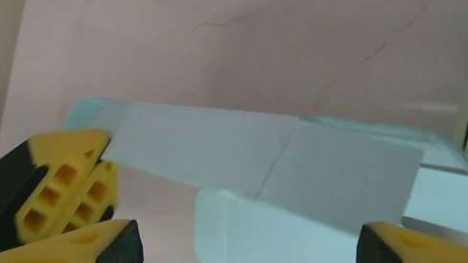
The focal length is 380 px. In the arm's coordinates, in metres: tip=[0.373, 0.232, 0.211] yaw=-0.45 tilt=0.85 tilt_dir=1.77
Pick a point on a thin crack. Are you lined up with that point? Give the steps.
Thin crack: at (420, 13)
Where the gripper would land if lowered straight down: (302, 225)
Error right in the picture ≈ 0.014 m
Error up in the picture ≈ 0.125 m
Picture right, in the arm's axes = (cos(yaw), sin(yaw)) = (cos(-0.45), sin(-0.45)) = (0.900, -0.435)
Picture up, in the arm's axes = (-sin(yaw), cos(yaw)) = (0.435, 0.900)
Move = error right * picture right + error up * picture up = 0.014 * (0.900, -0.435) + 0.125 * (0.435, 0.900) = (0.067, 0.106) m
Target = tip + move = (0.373, 0.232) + (0.067, 0.106) = (0.440, 0.338) m
Distance to move = sqrt(0.067^2 + 0.106^2) = 0.125 m
Lined up (within 0.02 m)? 0.125 >= 0.02, so no
